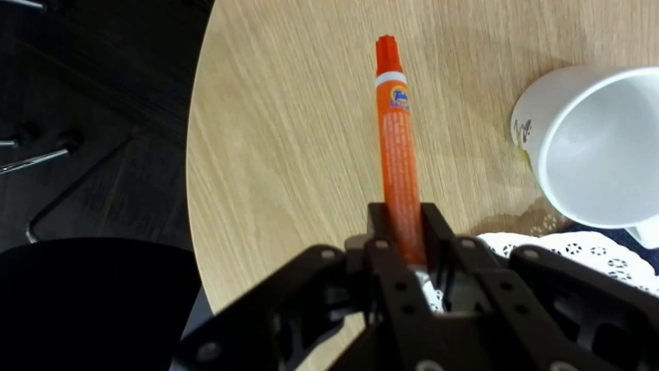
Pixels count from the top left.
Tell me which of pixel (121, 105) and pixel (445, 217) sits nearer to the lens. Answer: pixel (445, 217)
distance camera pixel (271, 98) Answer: about 296mm
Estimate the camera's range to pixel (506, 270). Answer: about 105mm
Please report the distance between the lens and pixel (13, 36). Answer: about 1025mm
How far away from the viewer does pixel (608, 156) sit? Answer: about 266mm
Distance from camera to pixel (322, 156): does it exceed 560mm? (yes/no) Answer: no
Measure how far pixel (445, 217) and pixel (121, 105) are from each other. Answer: about 1049mm
